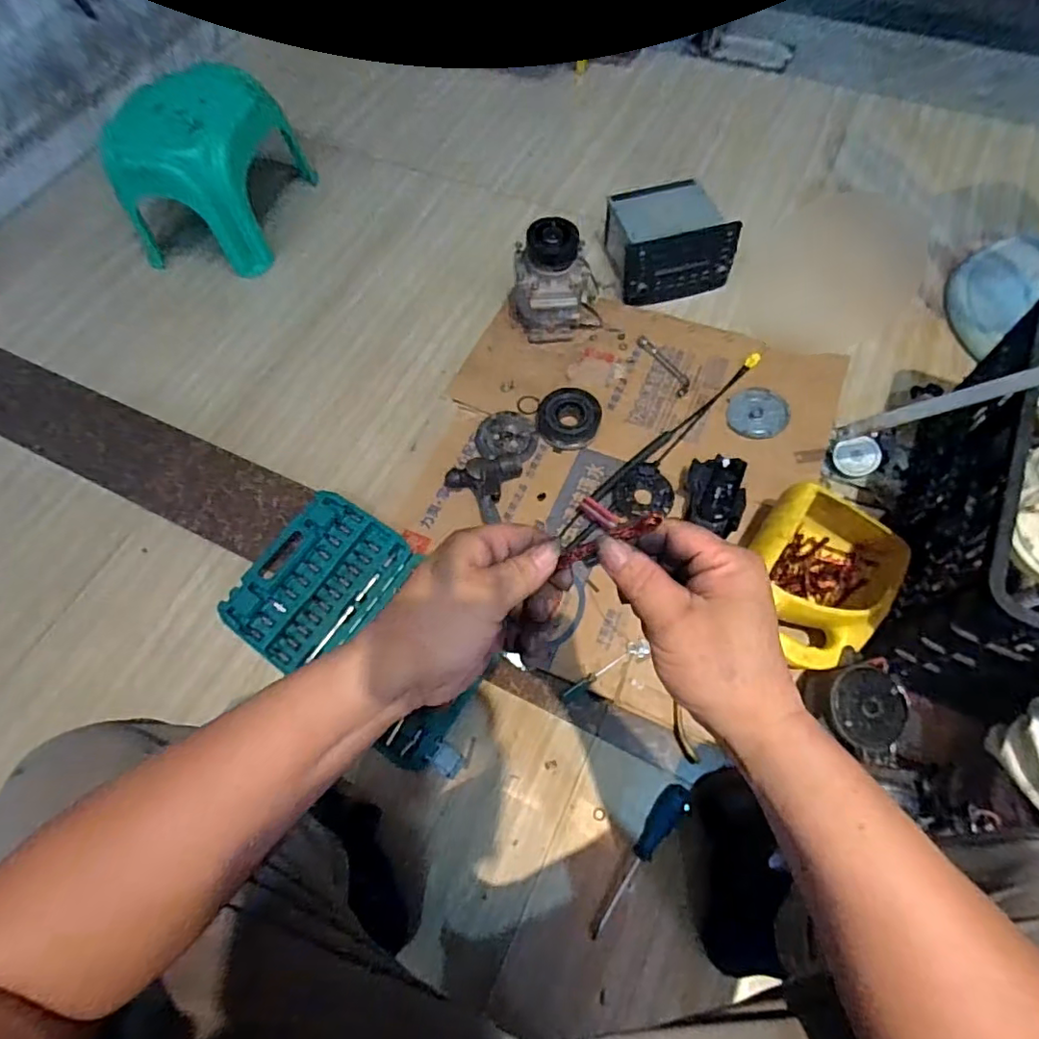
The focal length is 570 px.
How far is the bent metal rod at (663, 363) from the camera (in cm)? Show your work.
Endpoints: (643, 335), (687, 393)
Actual size: about 12.9 cm
Size in the image = sqrt((687 - 643)^2 + (393 - 335)^2) = 73 px
Distance = focal length * actual size / size in the image = 570 * 12.9 / 73 = 100.7 cm
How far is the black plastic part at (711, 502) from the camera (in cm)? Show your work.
Endpoints: (720, 455), (720, 537)
Actual size: about 12.2 cm
Size in the image = 537 - 455 = 82 px
Distance = focal length * actual size / size in the image = 570 * 12.2 / 82 = 84.8 cm
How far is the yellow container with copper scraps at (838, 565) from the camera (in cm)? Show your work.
Endpoints: (887, 527), (790, 667)
Actual size: about 22.8 cm
Size in the image = sqrt((887 - 790)^2 + (667 - 527)^2) = 170 px
Distance = focal length * actual size / size in the image = 570 * 22.8 / 170 = 76.4 cm
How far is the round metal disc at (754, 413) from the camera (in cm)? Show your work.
Endpoints: (725, 413), (790, 413)
Actual size: about 10.9 cm
Size in the image = 790 - 725 = 65 px
Distance = focal length * actual size / size in the image = 570 * 10.9 / 65 = 95.6 cm
